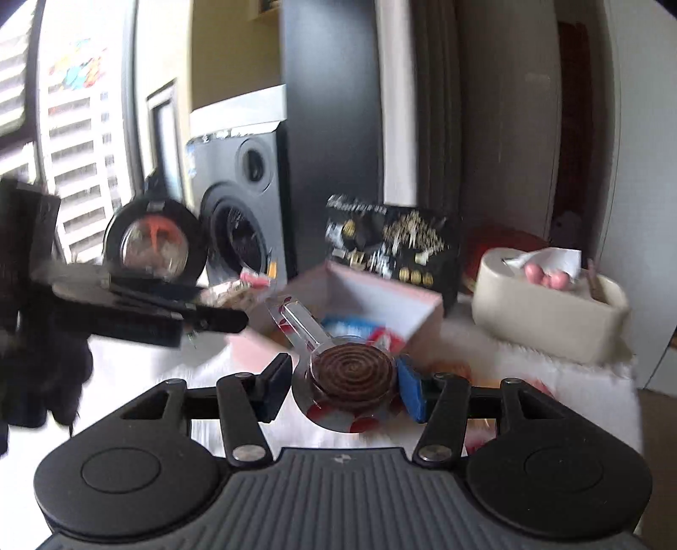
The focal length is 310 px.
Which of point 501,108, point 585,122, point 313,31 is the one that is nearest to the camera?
point 313,31

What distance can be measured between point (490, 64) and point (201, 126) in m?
1.10

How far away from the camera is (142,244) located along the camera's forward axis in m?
1.17

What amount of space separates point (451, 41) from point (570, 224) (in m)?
0.81

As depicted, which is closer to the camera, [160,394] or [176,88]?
[160,394]

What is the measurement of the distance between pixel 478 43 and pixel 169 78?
1384mm

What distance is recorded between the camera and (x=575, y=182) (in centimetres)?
92.2

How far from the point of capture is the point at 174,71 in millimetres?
1098

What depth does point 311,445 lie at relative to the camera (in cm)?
28.1

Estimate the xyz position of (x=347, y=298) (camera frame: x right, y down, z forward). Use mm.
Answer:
(10, 21, 494)

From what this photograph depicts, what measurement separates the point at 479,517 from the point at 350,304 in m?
0.46

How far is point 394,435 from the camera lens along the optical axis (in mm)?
289

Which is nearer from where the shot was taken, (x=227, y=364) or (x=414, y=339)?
(x=414, y=339)

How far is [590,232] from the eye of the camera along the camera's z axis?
0.86 meters

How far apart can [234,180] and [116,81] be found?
58.83 inches

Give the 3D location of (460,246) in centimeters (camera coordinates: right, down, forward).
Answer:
(17.1, -5.6, 43.2)

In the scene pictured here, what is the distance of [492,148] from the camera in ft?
2.56

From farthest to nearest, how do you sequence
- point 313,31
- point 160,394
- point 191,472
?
point 313,31 > point 160,394 > point 191,472

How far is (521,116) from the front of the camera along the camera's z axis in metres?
0.70

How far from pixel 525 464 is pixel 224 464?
0.06 m

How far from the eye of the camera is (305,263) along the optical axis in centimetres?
102.5

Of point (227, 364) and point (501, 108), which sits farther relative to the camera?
point (501, 108)

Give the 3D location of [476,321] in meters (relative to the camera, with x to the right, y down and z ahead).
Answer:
(0.200, 0.054, 0.436)
